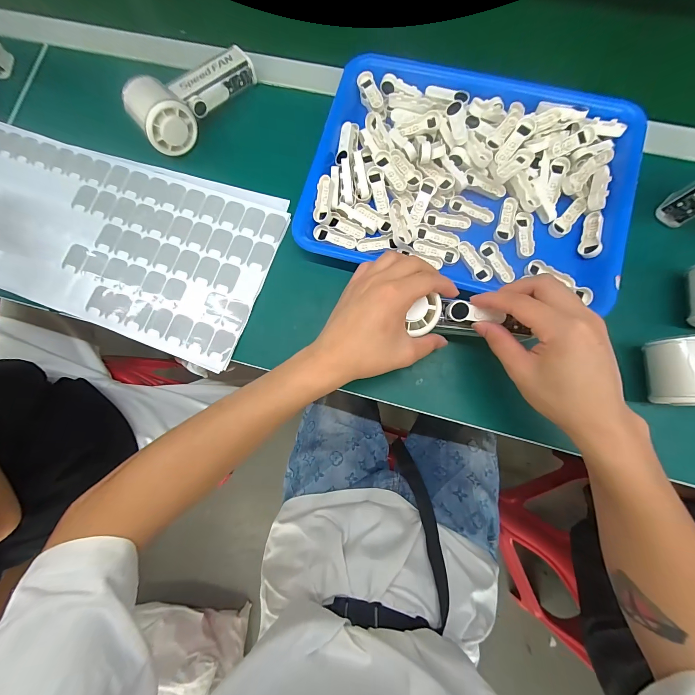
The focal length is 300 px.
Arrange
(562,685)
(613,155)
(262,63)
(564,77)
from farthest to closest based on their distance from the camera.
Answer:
1. (562,685)
2. (564,77)
3. (262,63)
4. (613,155)

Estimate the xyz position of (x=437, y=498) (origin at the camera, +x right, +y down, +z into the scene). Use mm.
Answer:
(137, 232, 462)

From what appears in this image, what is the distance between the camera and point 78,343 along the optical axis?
58.6 cm

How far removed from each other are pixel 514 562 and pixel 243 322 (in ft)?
3.139

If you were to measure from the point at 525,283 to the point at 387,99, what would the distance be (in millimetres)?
278

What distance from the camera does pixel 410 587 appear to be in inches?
14.63

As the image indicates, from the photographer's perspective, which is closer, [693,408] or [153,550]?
[693,408]

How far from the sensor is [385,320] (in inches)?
9.28

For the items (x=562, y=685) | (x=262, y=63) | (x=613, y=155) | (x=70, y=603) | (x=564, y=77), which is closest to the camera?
(x=70, y=603)

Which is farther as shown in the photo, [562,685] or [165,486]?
[562,685]

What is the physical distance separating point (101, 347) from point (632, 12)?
1085 millimetres

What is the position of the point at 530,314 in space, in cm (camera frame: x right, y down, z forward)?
(13.5, -2.4, 22.2)

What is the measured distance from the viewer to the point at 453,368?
321 mm

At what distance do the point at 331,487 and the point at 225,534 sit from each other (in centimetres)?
78.1

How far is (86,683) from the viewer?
0.545 feet

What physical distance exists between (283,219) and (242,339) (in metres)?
0.147

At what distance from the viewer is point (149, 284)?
1.151 feet

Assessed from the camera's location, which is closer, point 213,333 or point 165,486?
point 165,486

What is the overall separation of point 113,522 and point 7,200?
0.424 meters

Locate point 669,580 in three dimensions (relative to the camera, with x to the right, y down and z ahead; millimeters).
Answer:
(228, 165, 213)

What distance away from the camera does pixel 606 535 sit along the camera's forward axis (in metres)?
0.249

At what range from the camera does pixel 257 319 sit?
34.1cm

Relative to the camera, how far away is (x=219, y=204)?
0.359 meters
